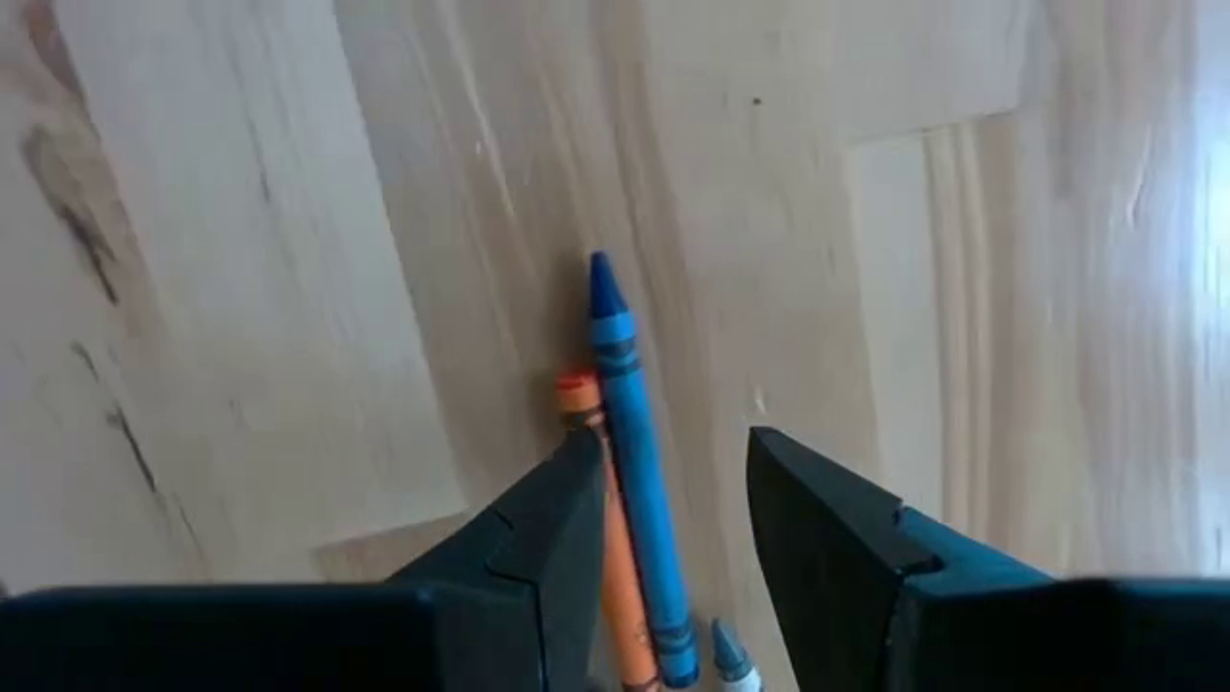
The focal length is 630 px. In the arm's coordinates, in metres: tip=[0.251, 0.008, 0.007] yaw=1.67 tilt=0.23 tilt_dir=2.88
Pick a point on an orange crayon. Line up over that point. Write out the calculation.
Orange crayon: at (623, 598)
Going straight down, the gripper lands at: (670, 422)
Offset right in the picture ≈ -0.010 m
Offset up in the picture ≈ -0.035 m
Picture right, in the arm's axes = (cos(yaw), sin(yaw)) = (cos(1.67), sin(1.67)) = (-0.099, 0.995)
Picture up, in the arm's axes = (-sin(yaw), cos(yaw)) = (-0.995, -0.099)
Move = offset right × picture right + offset up × picture up = -0.010 × (-0.099, 0.995) + (-0.035) × (-0.995, -0.099) = (0.036, -0.006) m
New position = tip + move = (0.251, 0.008) + (0.036, -0.006) = (0.287, 0.002) m
Length of the move = √(0.036² + (-0.006)²) = 0.036 m
Already lined up (within 0.02 m)? 0.036 ≥ 0.02, so no
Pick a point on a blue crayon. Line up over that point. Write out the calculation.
Blue crayon: at (631, 471)
Going straight down, the gripper lands at: (670, 422)
Offset right in the picture ≈ -0.009 m
Offset up in the picture ≈ -0.007 m
Picture right, in the arm's axes = (cos(yaw), sin(yaw)) = (cos(1.67), sin(1.67)) = (-0.099, 0.995)
Picture up, in the arm's axes = (-sin(yaw), cos(yaw)) = (-0.995, -0.099)
Move = offset right × picture right + offset up × picture up = -0.009 × (-0.099, 0.995) + (-0.007) × (-0.995, -0.099) = (0.008, -0.008) m
New position = tip + move = (0.251, 0.008) + (0.008, -0.008) = (0.259, 0.000) m
Length of the move = √(0.008² + (-0.008)²) = 0.011 m
Already lined up (within 0.02 m)? 0.011 < 0.02, so yes
